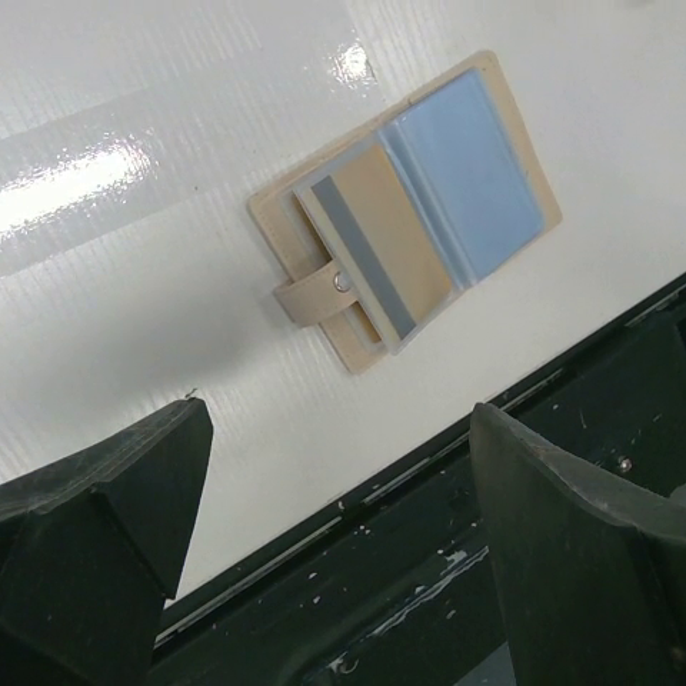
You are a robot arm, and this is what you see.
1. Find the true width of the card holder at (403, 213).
0.100 m.
